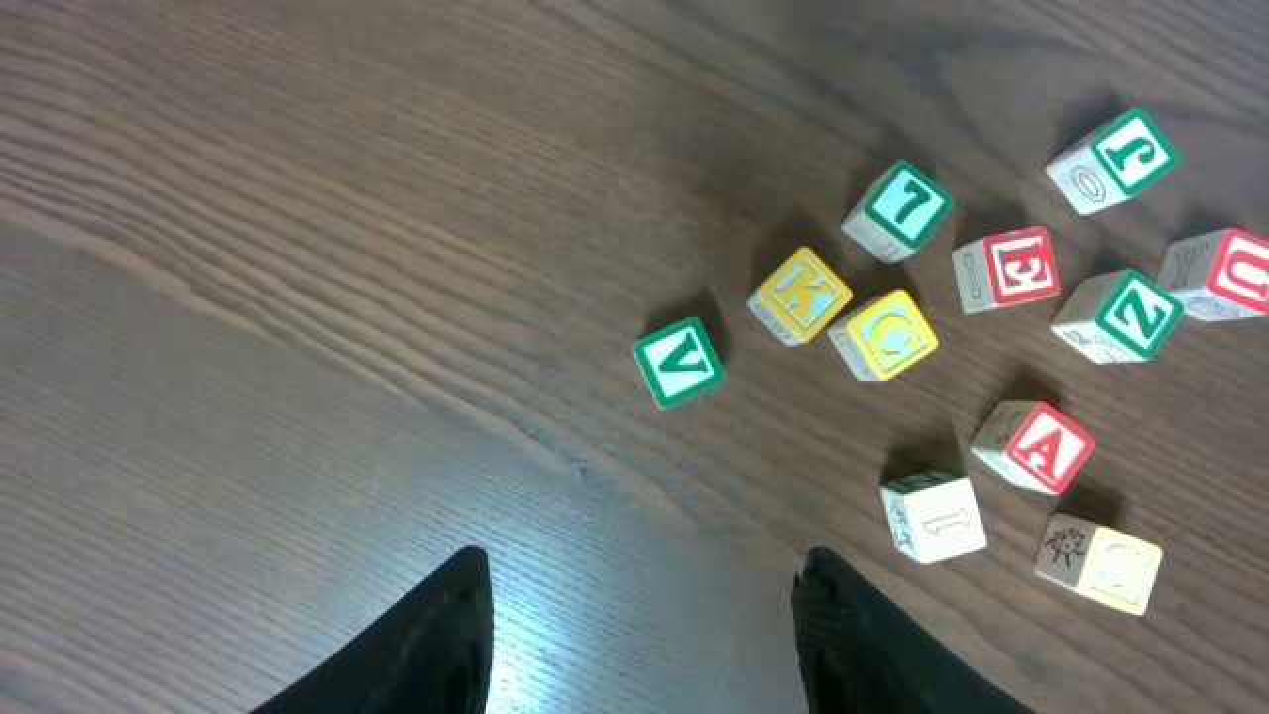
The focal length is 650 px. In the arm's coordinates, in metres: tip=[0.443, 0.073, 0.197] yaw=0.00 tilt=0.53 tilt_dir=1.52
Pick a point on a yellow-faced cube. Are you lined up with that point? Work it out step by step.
Yellow-faced cube: at (800, 298)
Going straight down, the gripper lands at: (625, 465)
Error right in the picture ≈ 0.073 m
Error up in the picture ≈ 0.072 m
Picture right, in the arm's axes = (cos(yaw), sin(yaw)) = (cos(0.00), sin(0.00)) = (1.000, 0.000)
Picture up, in the arm's axes = (-sin(yaw), cos(yaw)) = (0.000, 1.000)
Move = error right * picture right + error up * picture up = 0.073 * (1.000, 0.000) + 0.072 * (0.000, 1.000) = (0.073, 0.072) m
Goal = tip + move = (0.443, 0.073) + (0.073, 0.072) = (0.516, 0.145) m
Distance to move = sqrt(0.073^2 + 0.072^2) = 0.103 m
Lined up (within 0.02 m)? 0.103 >= 0.02, so no
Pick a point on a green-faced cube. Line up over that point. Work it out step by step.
Green-faced cube: at (1117, 318)
Going straight down, the gripper lands at: (625, 465)
Error right in the picture ≈ 0.209 m
Error up in the picture ≈ 0.065 m
Picture right, in the arm's axes = (cos(yaw), sin(yaw)) = (cos(0.00), sin(0.00)) = (1.000, 0.000)
Picture up, in the arm's axes = (-sin(yaw), cos(yaw)) = (0.000, 1.000)
Move = error right * picture right + error up * picture up = 0.209 * (1.000, 0.000) + 0.065 * (0.000, 1.000) = (0.209, 0.065) m
Goal = tip + move = (0.443, 0.073) + (0.209, 0.065) = (0.652, 0.138) m
Distance to move = sqrt(0.209^2 + 0.065^2) = 0.219 m
Lined up before moving (within 0.02 m)? 0.219 >= 0.02, so no
